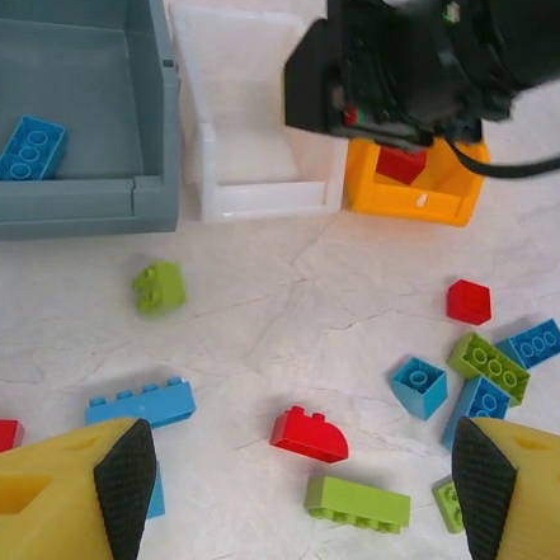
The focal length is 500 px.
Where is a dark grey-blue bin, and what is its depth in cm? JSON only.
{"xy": [41, 205], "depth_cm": 31.9}
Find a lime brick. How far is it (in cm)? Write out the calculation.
Location: (358, 503)
Opposite edges: (307, 493), (411, 516)
Size in the image = √((411 - 307)² + (516 - 493)²) = 107 px
True size ≈ 7.0 cm
Depth = focal length · true size / size in the image = 500 · 7.0 / 107 = 32.7 cm
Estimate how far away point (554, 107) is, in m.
0.679
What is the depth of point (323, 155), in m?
0.425
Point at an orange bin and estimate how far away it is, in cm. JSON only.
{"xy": [409, 198], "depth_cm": 44.9}
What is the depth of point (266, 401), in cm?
36.3
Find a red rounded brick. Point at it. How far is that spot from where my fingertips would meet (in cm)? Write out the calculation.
Where the fingertips would meet: at (304, 445), depth ≈ 9.3 cm
Red rounded brick: at (310, 434), depth ≈ 33.3 cm
Ahead = object depth - fingertip depth = 33.3 - 9.3 = 24.0 cm
Right of the fingertips ≈ 0.6 cm
Down from the fingertips ≈ 8.4 cm
Straight-line distance = √(ahead² + right² + down²) = √(24.0² + 0.6² + 8.4²) = 25.4 cm
